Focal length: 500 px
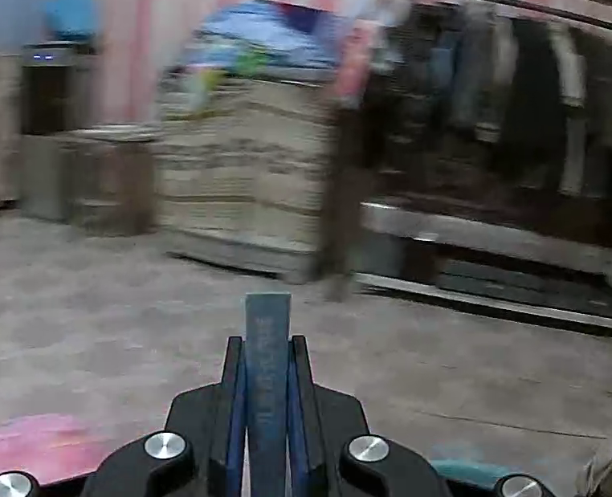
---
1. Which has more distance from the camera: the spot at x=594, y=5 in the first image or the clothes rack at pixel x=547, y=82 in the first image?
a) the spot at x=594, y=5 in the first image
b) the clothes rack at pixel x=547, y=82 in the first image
a
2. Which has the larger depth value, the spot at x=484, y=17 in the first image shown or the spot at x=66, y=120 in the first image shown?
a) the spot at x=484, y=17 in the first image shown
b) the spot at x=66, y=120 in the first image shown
b
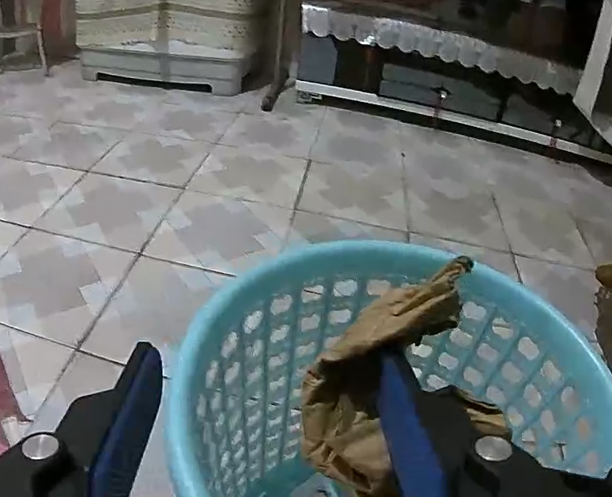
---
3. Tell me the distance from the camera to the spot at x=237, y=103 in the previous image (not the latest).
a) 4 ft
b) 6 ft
b
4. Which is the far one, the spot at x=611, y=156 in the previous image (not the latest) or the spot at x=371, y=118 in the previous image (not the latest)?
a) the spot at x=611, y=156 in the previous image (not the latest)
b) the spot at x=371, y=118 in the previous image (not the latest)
b
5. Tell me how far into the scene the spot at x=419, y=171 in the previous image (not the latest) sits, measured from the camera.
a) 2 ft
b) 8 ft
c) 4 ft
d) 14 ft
b
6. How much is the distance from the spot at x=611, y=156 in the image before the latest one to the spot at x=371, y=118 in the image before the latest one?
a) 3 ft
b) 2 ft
a
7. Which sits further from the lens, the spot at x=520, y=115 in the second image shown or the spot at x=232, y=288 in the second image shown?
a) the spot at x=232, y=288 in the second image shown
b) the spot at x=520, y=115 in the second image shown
b
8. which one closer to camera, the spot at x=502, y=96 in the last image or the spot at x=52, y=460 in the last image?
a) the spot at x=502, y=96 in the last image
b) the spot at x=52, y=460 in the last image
b
